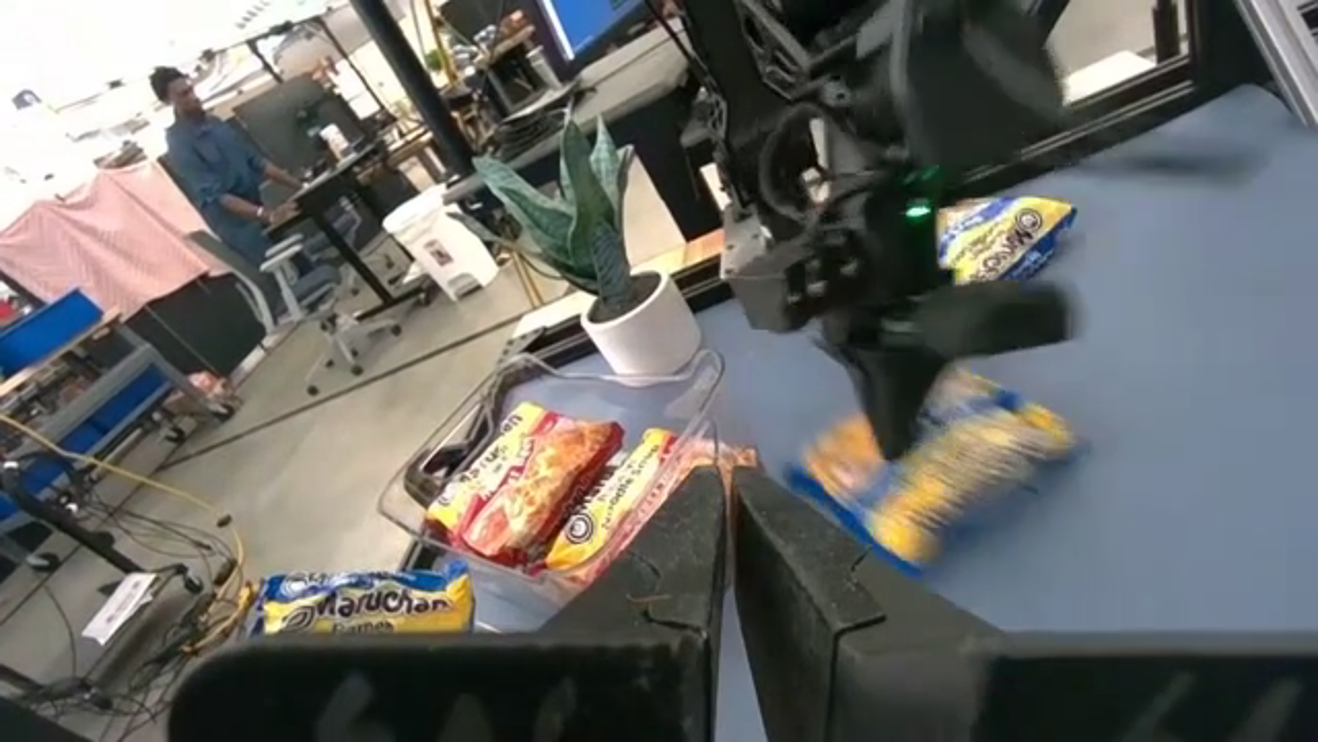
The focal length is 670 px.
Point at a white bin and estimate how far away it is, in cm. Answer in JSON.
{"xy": [449, 254], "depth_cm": 387.7}
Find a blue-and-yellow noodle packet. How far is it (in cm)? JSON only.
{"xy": [414, 600], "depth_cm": 37.9}
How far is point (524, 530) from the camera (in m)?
0.441
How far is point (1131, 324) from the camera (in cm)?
40.3
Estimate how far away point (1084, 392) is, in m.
0.383
